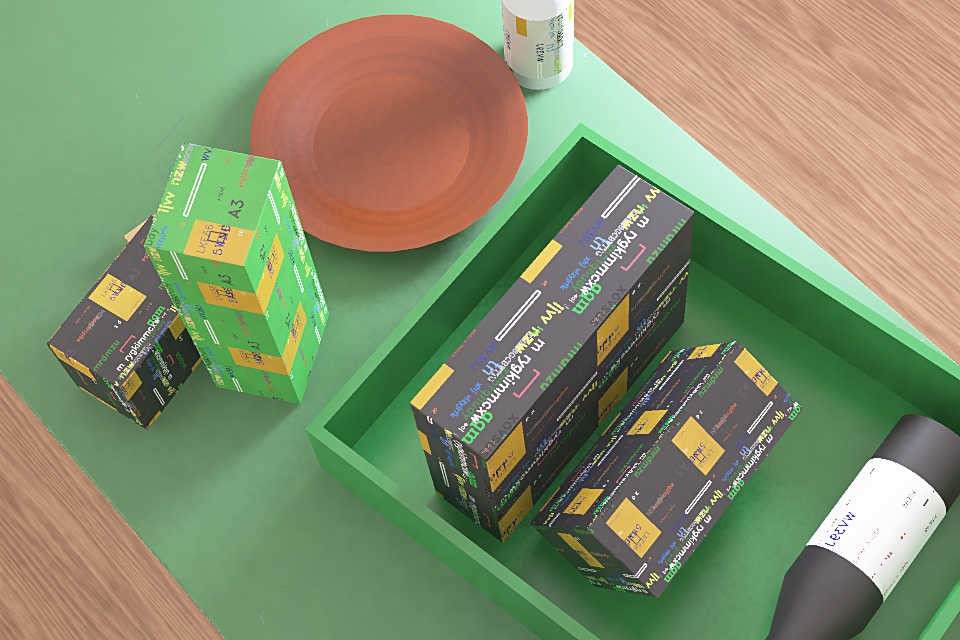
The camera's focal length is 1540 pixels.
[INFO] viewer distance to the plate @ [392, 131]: 1.20 m.
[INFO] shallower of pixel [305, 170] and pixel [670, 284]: Pixel [670, 284].
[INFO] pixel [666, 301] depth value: 1.05 m.
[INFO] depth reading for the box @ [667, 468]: 0.96 m.
